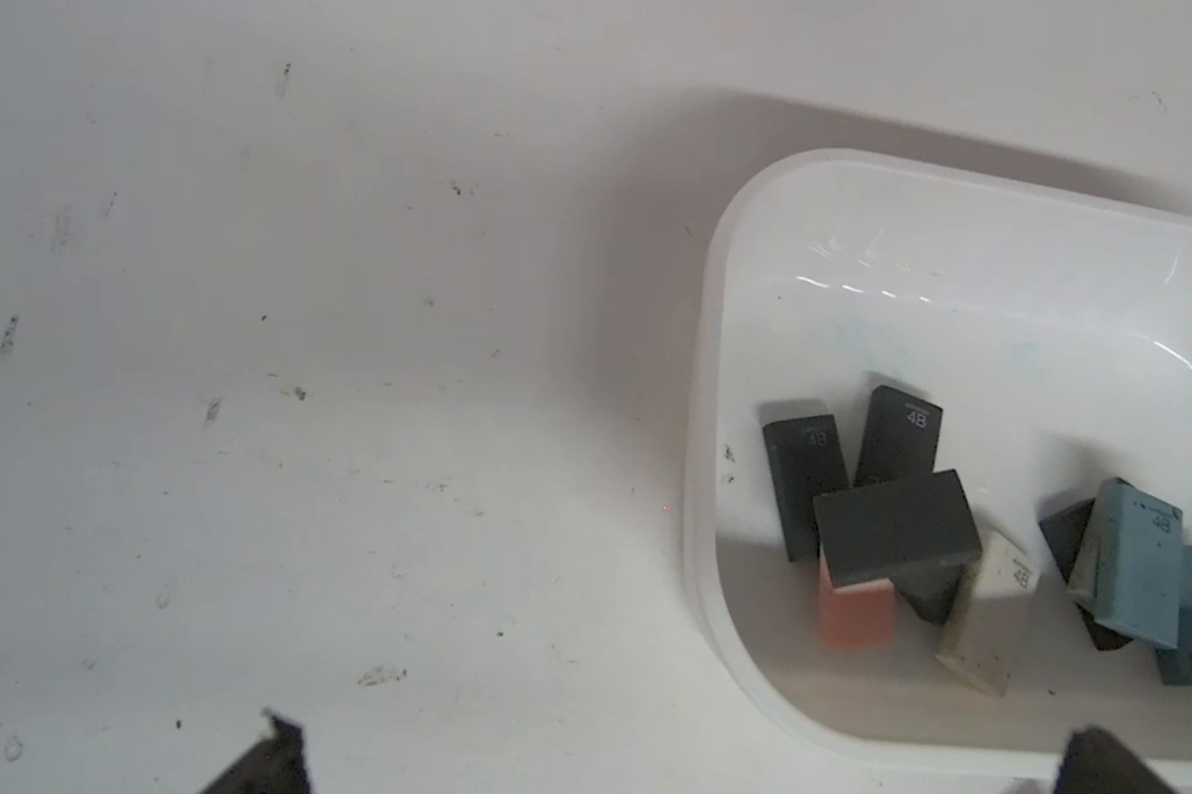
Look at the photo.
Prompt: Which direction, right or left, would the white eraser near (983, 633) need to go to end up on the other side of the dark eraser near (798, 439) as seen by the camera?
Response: Left.

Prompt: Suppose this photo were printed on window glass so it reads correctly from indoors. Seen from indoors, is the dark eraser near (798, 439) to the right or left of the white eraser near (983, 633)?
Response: Left.

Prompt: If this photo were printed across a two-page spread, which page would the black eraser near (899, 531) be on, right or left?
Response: Right.

